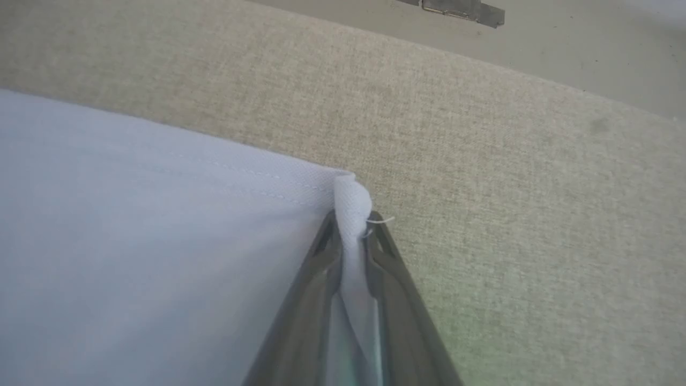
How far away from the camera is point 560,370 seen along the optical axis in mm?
87

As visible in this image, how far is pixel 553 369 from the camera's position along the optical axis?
0.087 meters
